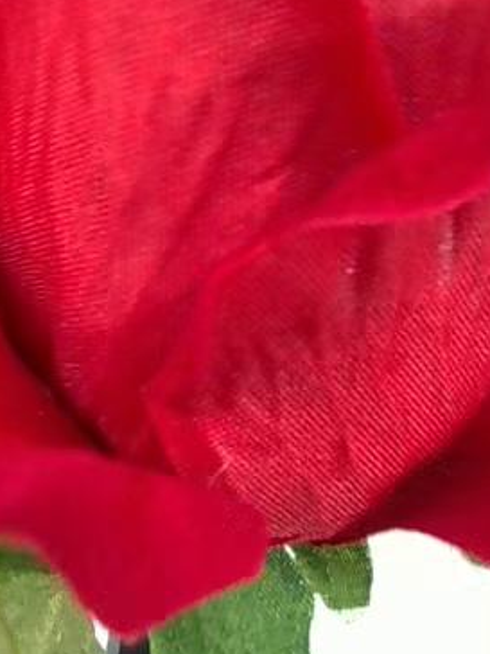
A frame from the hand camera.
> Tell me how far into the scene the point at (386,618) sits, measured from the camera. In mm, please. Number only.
335
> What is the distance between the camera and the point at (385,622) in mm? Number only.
335
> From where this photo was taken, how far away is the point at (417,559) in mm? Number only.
338
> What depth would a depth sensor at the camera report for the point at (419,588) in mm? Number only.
338
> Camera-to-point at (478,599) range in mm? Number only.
343
